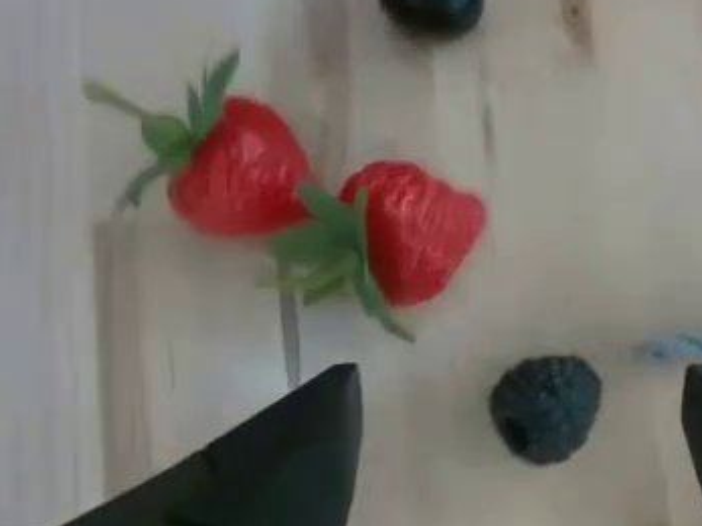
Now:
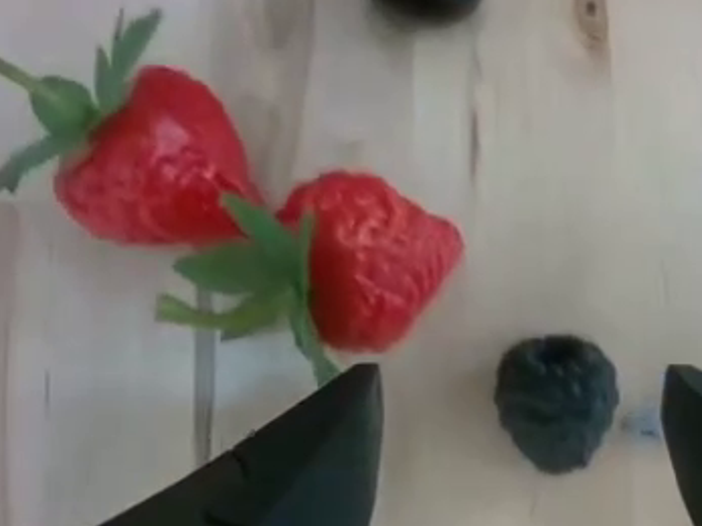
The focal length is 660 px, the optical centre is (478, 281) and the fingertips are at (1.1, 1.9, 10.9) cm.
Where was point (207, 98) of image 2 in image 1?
[274, 118]
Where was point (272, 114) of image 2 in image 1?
[323, 126]
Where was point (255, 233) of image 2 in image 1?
[322, 214]
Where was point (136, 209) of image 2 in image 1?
[231, 207]
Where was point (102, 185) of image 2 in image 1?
[204, 190]
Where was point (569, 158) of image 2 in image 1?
[569, 135]
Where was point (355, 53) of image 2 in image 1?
[384, 69]
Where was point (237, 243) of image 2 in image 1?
[309, 223]
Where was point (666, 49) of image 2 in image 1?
[644, 37]
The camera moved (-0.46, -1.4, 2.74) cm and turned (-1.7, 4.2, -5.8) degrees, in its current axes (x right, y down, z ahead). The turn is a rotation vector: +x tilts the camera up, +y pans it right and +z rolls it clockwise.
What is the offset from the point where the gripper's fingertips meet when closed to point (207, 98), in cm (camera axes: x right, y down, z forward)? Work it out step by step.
Same point in image 1: (274, 118)
Lens distortion: small
Corrected for the turn = (274, 118) rotated by (1.7, -4.2, 5.8) degrees = (237, 70)
Disparity in x = 237 - 207 = 30 px
Pixels from centre = 237 - 478 = -241 px
Depth = (focal length * move right - pixels from centre * move ahead) / disparity = (660 * (-0.46) - (-241) * 2.74) / 30 = (-303.6 - (-660.34)) / 30 = 356.74 / 30 = 11.9 cm
Right of the camera = (x - centre x) * depth / focal length = (207 - 478) * 11.9 / 660 = -4.9 cm
Down from the camera = (y - centre y) * depth / focal length = (98 - 281) * 11.9 / 660 = -3.3 cm
From the fingertips = (right, down, depth) - fingertips = (-4.9, -3.3, 11.9) - (1.1, 1.9, 10.9) = (-6.0, -5.2, 1.0) cm
If I closed now, would that point be between the fingertips? no
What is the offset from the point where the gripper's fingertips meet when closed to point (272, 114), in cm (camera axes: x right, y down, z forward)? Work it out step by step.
Same point in image 1: (323, 126)
Lens distortion: small
Corrected for the turn = (323, 126) rotated by (1.7, -4.2, 5.8) degrees = (288, 84)
Disparity in y = 84 - 114 = -30 px
Pixels from centre = 84 - 281 = -197 px
Depth = (focal length * move down - pixels from centre * move ahead) / disparity = (660 * (-1.4) - (-197) * 2.74) / (-30) = (-924 - (-539.78)) / (-30) = -384.22 / (-30) = 12.8 cm
Right of the camera = (x - centre x) * depth / focal length = (272 - 478) * 12.8 / 660 = -4.0 cm
Down from the camera = (y - centre y) * depth / focal length = (114 - 281) * 12.8 / 660 = -3.2 cm
From the fingertips = (right, down, depth) - fingertips = (-4.0, -3.2, 12.8) - (1.1, 1.9, 10.9) = (-5.1, -5.1, 1.9) cm
If I closed now, would that point be between the fingertips? no
